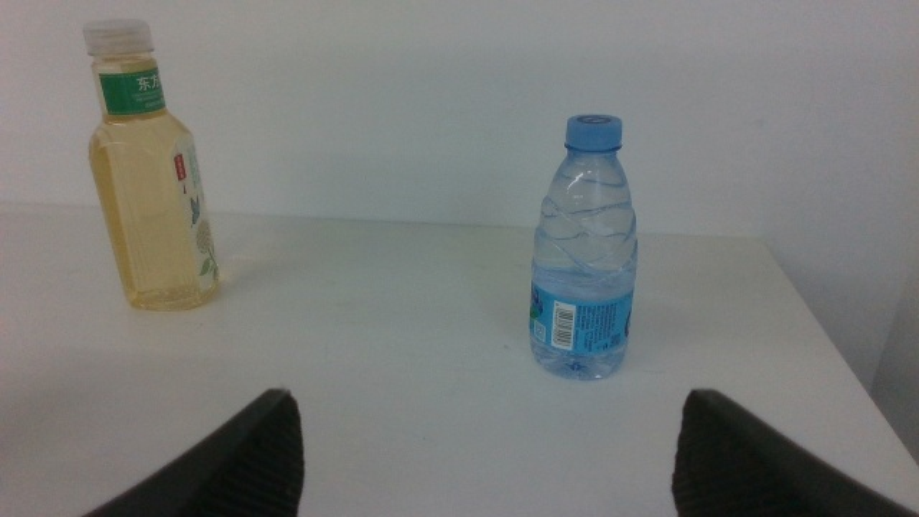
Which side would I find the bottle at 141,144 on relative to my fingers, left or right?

Left

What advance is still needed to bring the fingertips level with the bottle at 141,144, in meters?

0.344 meters

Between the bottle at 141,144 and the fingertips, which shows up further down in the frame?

The fingertips

